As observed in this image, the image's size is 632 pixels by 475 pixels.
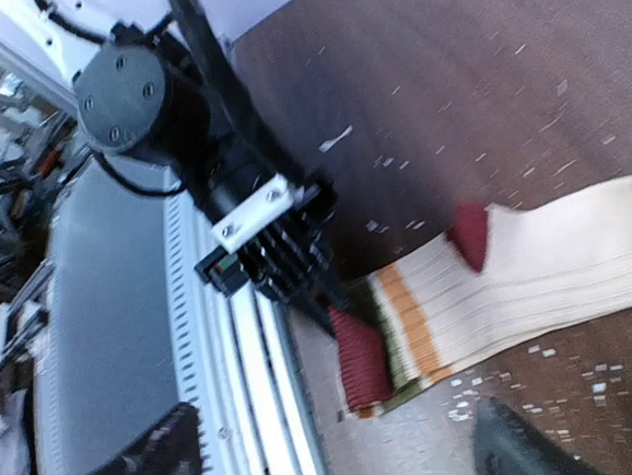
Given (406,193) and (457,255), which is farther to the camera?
(406,193)

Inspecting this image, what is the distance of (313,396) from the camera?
258 millimetres

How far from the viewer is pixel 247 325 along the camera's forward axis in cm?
31.4

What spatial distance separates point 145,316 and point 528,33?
500 millimetres

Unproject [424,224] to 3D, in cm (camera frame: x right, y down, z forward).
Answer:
(7.9, -0.9, 26.3)

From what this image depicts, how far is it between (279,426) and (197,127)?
221mm

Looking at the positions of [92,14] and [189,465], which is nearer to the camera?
[189,465]

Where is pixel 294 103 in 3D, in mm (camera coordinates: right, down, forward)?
(-25, -149, 396)

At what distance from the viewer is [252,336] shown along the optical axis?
12.10 inches

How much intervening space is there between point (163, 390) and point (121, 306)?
0.491 ft

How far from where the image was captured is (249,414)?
0.916 feet

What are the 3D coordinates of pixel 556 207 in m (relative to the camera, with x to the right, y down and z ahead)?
(0.159, -0.019, 0.210)

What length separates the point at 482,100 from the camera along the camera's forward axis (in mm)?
272

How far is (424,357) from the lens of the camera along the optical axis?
0.220 meters

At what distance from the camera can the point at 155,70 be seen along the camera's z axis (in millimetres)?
158

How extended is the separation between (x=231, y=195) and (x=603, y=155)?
25.8 cm

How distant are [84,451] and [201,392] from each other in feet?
0.880

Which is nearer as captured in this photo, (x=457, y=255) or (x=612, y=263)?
(x=612, y=263)

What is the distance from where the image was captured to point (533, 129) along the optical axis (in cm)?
24.0

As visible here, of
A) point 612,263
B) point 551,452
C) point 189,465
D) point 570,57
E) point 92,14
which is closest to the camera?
point 551,452

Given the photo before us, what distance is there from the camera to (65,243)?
64.0cm

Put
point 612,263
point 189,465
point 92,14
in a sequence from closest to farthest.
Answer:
point 189,465, point 612,263, point 92,14

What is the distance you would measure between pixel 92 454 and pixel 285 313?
356mm
